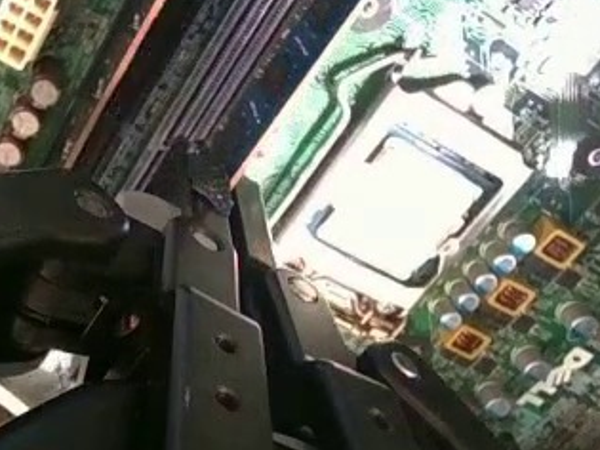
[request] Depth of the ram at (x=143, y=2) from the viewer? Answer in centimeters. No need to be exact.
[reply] 16 centimeters from the camera.
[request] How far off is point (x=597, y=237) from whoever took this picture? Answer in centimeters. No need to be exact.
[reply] Depth: 22 centimeters.
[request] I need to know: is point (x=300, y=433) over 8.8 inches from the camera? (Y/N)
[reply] N
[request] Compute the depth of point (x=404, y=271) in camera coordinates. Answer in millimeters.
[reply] I'd say 212 millimeters.
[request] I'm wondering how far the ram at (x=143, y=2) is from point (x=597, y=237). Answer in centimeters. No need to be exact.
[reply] 14 centimeters or so.
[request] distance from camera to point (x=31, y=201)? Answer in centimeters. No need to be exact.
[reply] About 10 centimeters from the camera.
